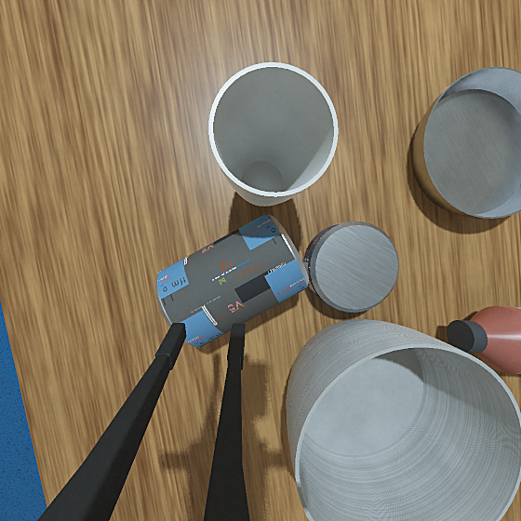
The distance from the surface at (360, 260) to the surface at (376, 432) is 19.5 cm.
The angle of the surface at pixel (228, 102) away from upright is 2°.
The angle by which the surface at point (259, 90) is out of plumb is 4°.
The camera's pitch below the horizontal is 85°.
